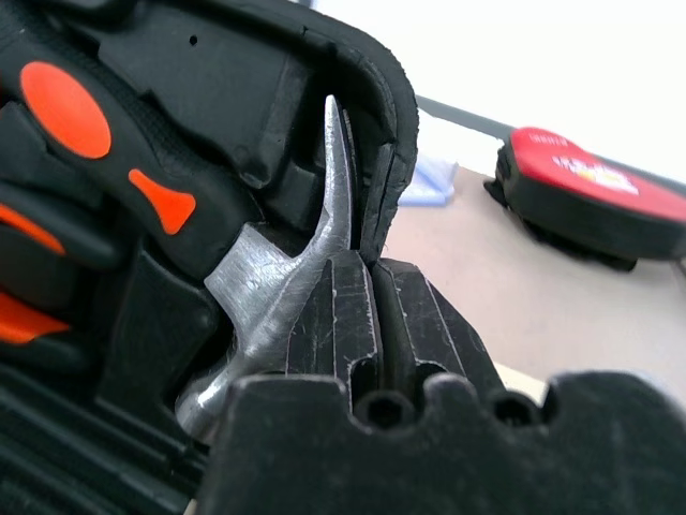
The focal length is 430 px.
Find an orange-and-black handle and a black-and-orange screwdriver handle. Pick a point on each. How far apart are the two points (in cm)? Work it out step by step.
Orange-and-black handle: pixel (36, 340), depth ≈ 14.8 cm
Black-and-orange screwdriver handle: pixel (194, 208), depth ≈ 12.6 cm
Offset across the image ≈ 7.8 cm
Depth offset = 14.8 - 12.6 = 2.2 cm
Straight-line distance = sqrt(offset across the image^2 + depth offset^2) = sqrt(7.8^2 + 2.2^2) = 8.1 cm
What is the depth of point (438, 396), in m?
0.062
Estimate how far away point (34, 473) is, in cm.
13.9
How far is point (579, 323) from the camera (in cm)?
30.1
